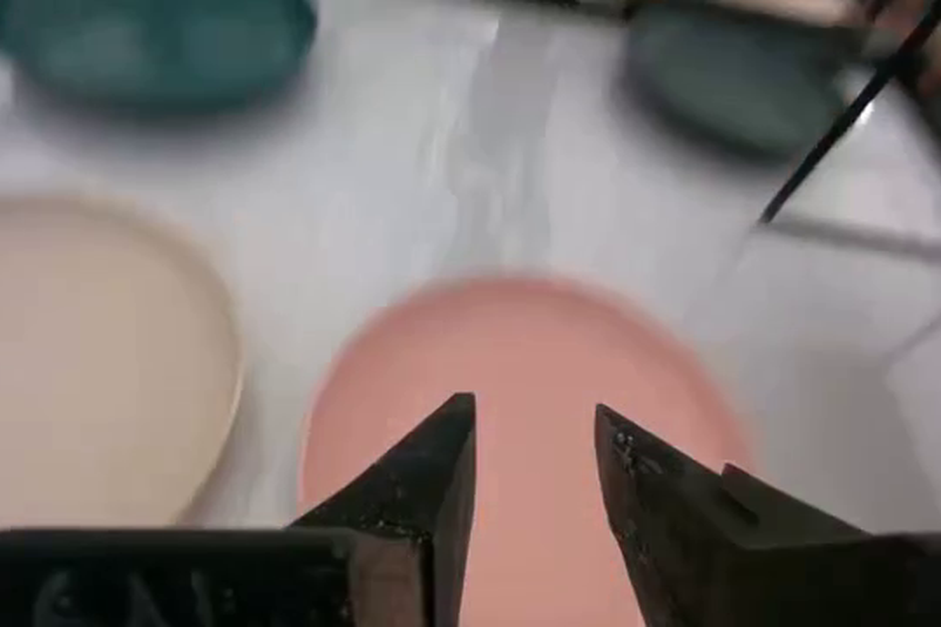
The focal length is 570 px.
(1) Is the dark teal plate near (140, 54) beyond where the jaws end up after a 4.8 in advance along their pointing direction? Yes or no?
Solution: Yes
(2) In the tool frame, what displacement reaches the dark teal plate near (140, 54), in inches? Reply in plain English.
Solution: In the end effector's own frame, reaching the dark teal plate near (140, 54) takes a move of 8.9 in to the left, 3.4 in up and 11.8 in forward.
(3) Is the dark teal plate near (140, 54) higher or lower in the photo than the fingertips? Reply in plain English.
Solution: The dark teal plate near (140, 54) is higher in the photo.
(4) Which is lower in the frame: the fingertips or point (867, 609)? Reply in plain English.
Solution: In the frame, point (867, 609) appears lower than the fingertips.
